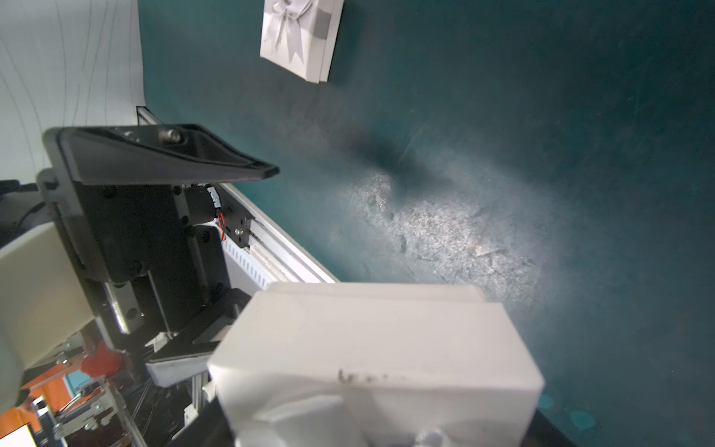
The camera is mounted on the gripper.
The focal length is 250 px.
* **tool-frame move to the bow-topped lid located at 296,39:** Left: 7 cm; up: 12 cm; forward: 22 cm
